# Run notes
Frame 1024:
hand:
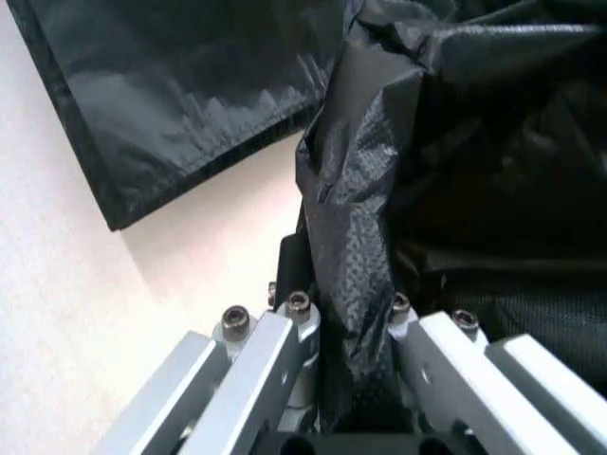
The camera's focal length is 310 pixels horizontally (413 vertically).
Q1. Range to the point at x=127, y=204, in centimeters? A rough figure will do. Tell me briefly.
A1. Around 24 centimetres.

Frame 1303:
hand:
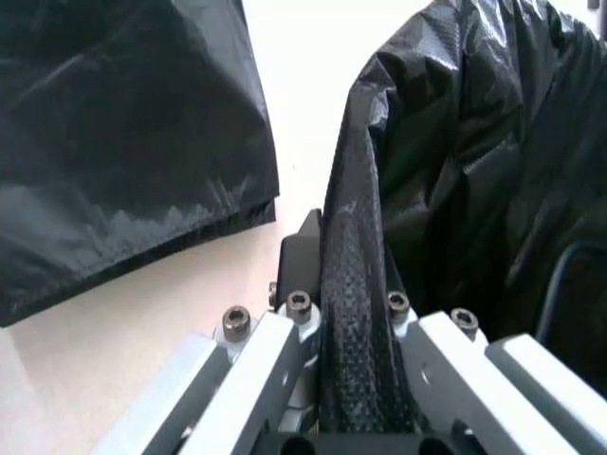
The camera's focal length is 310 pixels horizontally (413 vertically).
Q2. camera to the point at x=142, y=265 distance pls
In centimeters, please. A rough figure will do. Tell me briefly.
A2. Estimated at 33 centimetres.

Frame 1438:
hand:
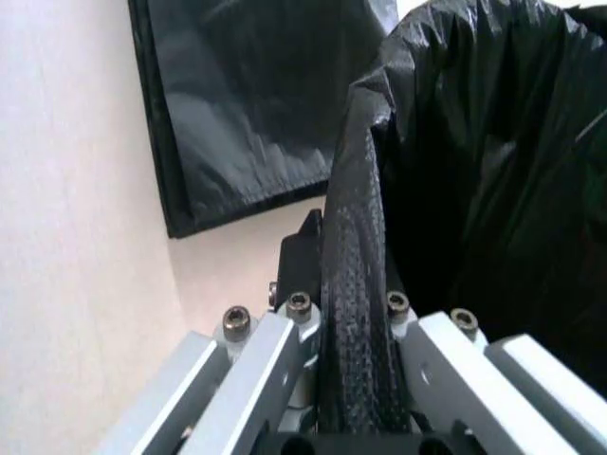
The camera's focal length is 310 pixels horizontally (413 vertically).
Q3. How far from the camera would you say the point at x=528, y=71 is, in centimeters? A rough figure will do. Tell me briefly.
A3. Looks like 16 centimetres.

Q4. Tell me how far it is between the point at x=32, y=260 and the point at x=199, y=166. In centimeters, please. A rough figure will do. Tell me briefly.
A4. 15 centimetres

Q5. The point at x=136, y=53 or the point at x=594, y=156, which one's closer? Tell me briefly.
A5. That would be the point at x=594, y=156.

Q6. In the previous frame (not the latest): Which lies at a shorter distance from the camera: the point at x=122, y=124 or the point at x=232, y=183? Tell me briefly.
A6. The point at x=122, y=124 is the nearer one.

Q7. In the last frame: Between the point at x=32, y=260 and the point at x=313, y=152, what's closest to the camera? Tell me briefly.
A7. Looks like the point at x=32, y=260.

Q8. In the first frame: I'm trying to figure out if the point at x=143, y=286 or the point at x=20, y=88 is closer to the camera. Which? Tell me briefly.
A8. Closer: the point at x=20, y=88

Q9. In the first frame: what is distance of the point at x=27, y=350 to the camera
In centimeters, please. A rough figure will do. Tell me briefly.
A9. 27 centimetres from the camera.

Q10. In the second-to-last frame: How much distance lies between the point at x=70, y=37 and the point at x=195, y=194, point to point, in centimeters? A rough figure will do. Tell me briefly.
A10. About 16 centimetres.

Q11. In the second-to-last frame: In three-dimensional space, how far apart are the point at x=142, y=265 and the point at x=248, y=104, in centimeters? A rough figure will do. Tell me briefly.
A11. 19 centimetres or so.

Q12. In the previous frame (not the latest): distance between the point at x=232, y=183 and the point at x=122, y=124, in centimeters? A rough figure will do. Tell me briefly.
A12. About 13 centimetres apart.

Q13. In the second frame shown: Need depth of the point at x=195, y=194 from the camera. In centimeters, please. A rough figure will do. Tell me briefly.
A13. 36 centimetres.

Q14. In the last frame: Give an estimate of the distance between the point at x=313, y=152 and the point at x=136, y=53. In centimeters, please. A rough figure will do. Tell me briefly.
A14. My estimate is 18 centimetres.

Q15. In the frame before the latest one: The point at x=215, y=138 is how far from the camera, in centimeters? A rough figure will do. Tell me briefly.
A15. Around 37 centimetres.

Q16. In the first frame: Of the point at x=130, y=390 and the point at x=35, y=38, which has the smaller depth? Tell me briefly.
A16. The point at x=35, y=38, it seems.

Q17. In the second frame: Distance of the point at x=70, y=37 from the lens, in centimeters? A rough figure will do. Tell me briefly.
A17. The point at x=70, y=37 sits about 28 centimetres away.

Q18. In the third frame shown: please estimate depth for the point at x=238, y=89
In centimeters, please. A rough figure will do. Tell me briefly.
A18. About 29 centimetres.

